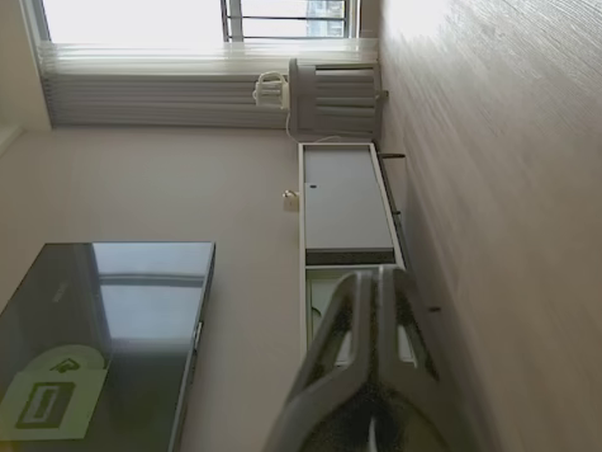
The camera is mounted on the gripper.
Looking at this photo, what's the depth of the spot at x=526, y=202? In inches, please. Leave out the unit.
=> 53.6
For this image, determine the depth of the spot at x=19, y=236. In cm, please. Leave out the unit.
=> 310.8
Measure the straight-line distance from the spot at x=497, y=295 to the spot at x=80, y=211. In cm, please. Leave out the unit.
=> 231.9
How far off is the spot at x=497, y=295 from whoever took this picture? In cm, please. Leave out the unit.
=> 161.8
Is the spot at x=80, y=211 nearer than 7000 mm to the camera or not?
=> yes
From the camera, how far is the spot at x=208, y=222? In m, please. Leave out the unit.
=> 3.079
